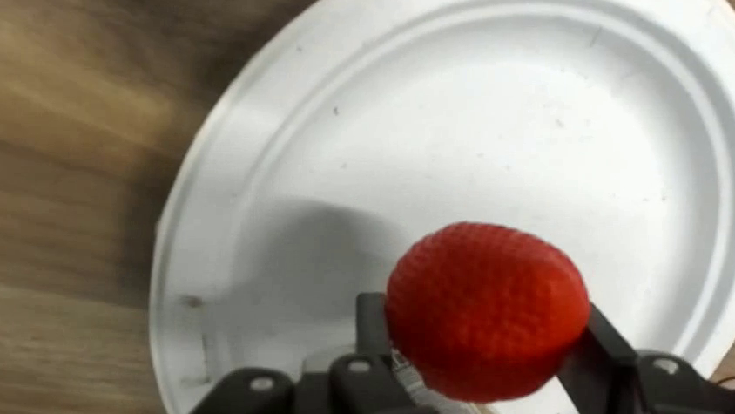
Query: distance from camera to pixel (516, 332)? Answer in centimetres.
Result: ~13.5 cm
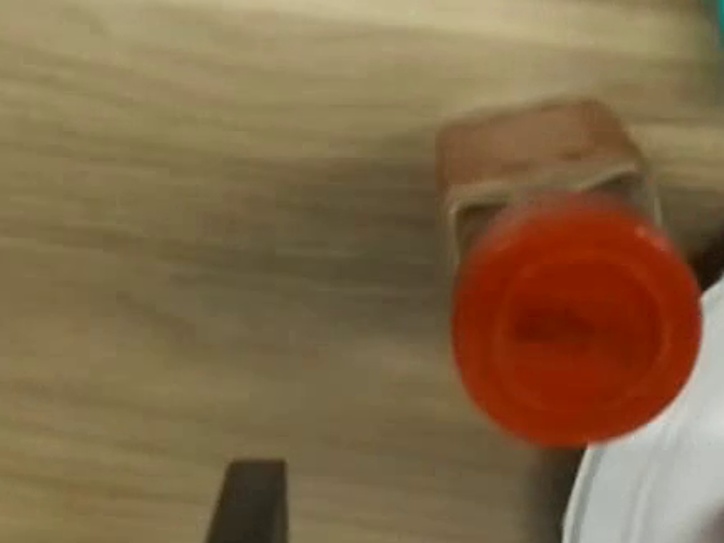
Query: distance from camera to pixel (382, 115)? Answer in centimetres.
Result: ~30.9 cm
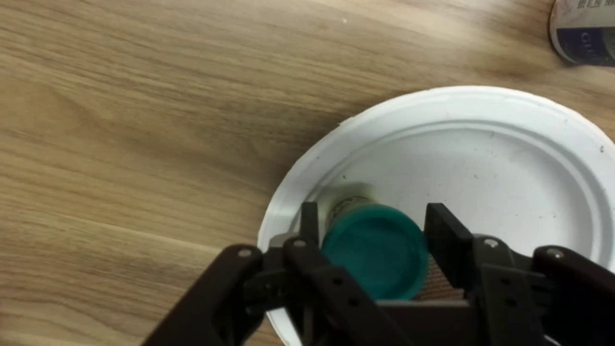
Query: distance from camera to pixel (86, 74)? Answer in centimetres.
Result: ~18.6 cm
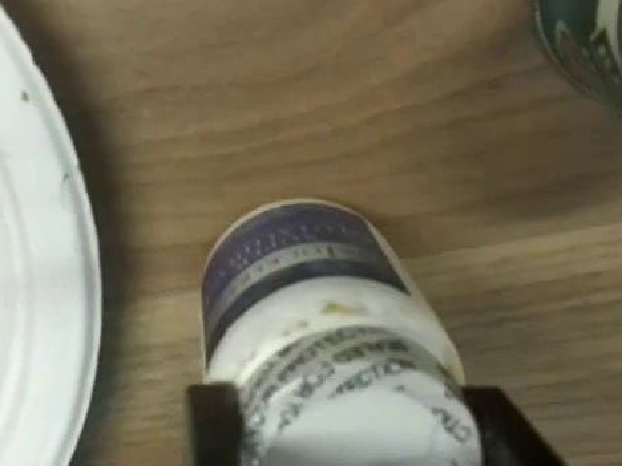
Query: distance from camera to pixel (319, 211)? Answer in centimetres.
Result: ~21.5 cm
